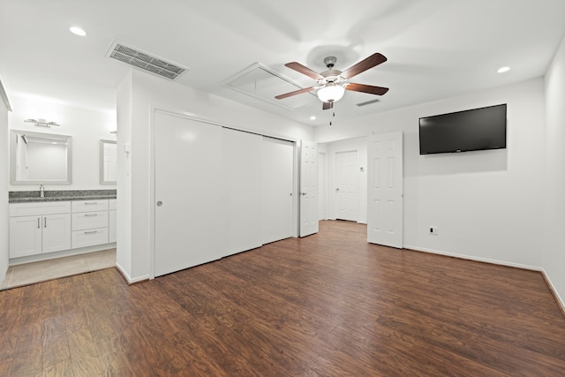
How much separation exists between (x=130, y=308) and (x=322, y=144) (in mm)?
6739

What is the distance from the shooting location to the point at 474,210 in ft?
12.2

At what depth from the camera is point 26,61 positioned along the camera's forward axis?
2.66 m

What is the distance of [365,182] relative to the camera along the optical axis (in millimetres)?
7113

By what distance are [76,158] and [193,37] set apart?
3.66 m

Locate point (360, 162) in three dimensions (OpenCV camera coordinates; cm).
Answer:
(248, -84, 730)

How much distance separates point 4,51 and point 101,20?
4.78ft

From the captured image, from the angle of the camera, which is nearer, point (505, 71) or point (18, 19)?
point (18, 19)

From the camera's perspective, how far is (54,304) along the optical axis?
2381 mm

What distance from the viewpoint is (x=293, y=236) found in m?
5.25

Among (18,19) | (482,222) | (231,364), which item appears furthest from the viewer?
(482,222)

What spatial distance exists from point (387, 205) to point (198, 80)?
3968 mm

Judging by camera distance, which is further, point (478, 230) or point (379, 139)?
point (379, 139)

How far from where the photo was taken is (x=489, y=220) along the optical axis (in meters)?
3.58

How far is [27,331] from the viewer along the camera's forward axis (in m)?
1.95

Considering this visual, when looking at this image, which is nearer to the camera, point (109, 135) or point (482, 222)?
point (482, 222)

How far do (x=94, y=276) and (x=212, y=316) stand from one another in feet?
6.71

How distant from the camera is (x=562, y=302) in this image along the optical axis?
225cm

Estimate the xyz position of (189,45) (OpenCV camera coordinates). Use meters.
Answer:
(-0.98, -1.50, 2.41)

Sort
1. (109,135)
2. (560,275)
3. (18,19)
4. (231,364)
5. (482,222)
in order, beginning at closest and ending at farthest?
(231,364)
(18,19)
(560,275)
(482,222)
(109,135)

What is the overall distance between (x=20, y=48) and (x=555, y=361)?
5.43 metres

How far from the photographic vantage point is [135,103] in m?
2.86

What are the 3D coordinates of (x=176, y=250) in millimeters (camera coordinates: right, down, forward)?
(-1494, 868, 3232)
